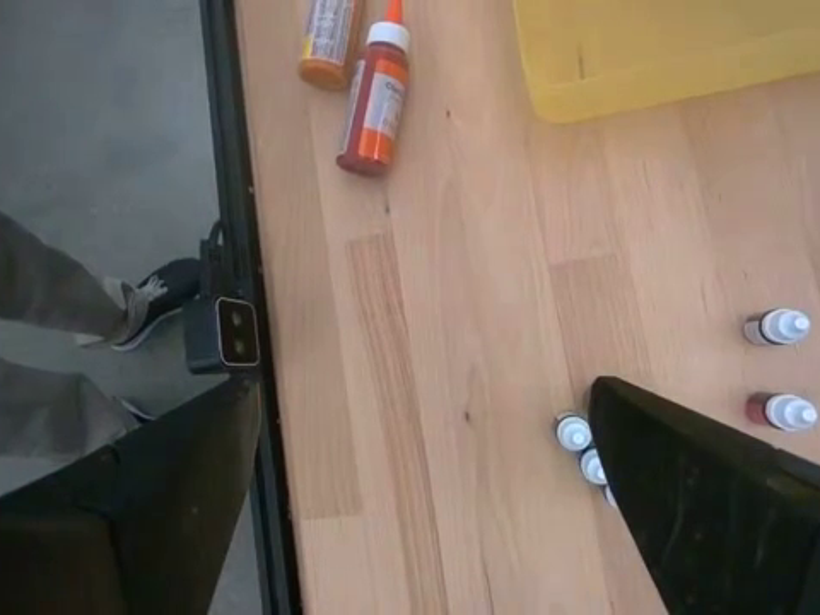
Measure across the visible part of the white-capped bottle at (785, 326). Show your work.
Actual span ≈ 3.3 cm
Edge pixels: (745, 326), (810, 326)
Span in the image = 810 − 745 = 65 px
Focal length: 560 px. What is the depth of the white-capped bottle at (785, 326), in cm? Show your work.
Depth = focal length × actual span ÷ span in the image = 560 × 3.3 ÷ 65 = 28.4 cm
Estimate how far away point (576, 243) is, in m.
0.340
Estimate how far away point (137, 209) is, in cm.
137.0
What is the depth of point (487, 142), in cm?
36.1
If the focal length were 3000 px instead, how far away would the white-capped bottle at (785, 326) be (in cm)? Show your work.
Depth = focal length × actual span ÷ span in the image = 3000 × 3.3 ÷ 65 = 152.3 cm
